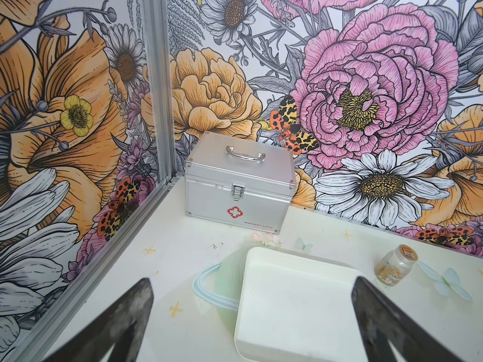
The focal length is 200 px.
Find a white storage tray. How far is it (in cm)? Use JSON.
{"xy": [296, 317], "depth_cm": 39.4}
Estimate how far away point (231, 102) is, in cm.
53.8
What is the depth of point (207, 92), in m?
0.537
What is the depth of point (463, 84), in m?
0.419
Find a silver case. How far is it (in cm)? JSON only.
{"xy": [217, 172], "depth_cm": 45.3}
